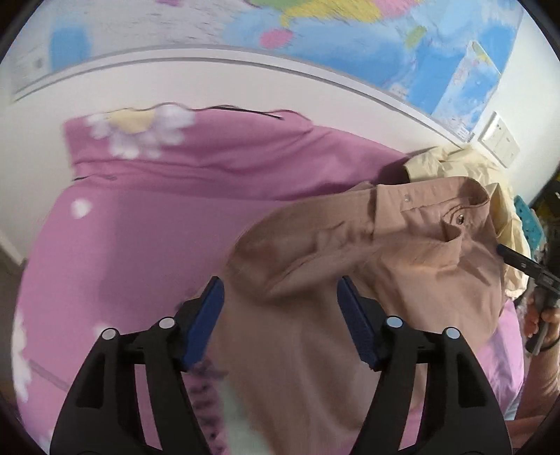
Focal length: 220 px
Q1. What's the z-distance of the pink bedsheet at column 147, row 224 from the camera, in centimeters? Roughly is fine. Digits only.
A1. 19

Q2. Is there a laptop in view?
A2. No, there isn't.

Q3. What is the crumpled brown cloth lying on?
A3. A pink floral sheet

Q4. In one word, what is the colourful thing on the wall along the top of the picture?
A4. Map

